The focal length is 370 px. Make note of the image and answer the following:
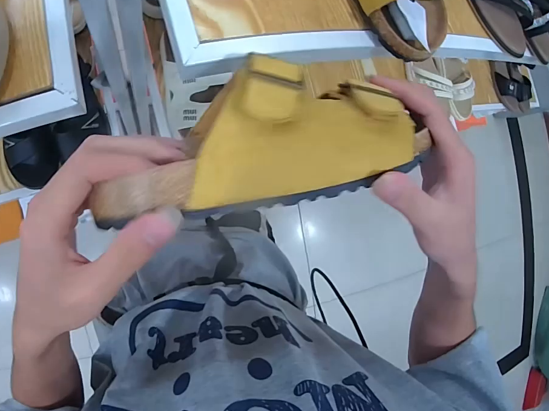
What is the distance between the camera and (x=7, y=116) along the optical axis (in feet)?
0.64

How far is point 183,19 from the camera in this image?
0.754ft

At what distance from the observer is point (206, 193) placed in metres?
0.19

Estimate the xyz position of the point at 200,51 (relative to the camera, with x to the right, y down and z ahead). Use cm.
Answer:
(-4.5, -10.3, 23.1)

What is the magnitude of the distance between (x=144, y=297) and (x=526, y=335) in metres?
2.63

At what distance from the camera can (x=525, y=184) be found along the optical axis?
2060 millimetres

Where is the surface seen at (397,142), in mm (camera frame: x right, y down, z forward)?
(75, -38, 214)

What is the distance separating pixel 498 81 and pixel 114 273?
106.3 centimetres

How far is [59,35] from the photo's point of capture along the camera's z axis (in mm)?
206

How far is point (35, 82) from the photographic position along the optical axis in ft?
0.65

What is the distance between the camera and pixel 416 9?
26.3 cm

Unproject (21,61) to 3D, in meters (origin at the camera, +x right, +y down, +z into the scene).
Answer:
(-0.164, -0.103, 0.196)

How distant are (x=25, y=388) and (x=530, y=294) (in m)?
2.77

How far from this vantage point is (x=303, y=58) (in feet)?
0.91

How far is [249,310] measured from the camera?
389 millimetres
